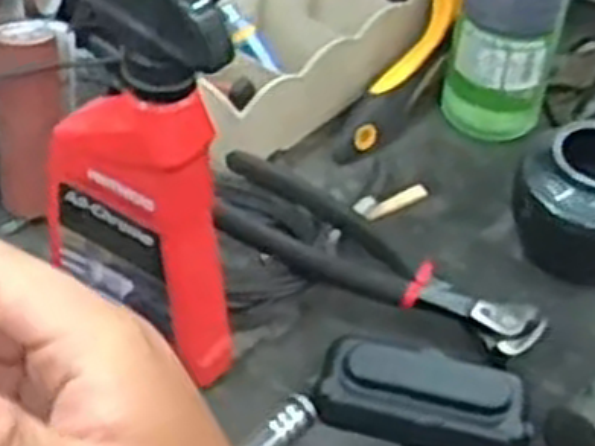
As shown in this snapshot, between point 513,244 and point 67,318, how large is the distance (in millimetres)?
398

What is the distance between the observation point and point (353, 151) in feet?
2.480

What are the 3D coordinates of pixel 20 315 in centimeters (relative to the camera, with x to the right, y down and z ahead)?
(-8.6, 2.8, 37.2)

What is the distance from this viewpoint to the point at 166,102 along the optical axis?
0.517 meters

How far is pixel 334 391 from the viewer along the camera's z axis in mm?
609

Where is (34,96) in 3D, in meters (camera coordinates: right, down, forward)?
(-0.144, -0.069, 0.651)

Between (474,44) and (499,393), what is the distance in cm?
23.6

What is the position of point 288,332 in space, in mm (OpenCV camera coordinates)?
(-5, 59, 658)

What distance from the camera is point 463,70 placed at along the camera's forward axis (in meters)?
0.754

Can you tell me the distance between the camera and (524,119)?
0.779 m

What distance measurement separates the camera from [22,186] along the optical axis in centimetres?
66.4

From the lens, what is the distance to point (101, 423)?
363mm

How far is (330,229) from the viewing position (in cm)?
68.5

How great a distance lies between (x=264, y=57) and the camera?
0.759m

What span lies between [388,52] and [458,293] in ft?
0.635
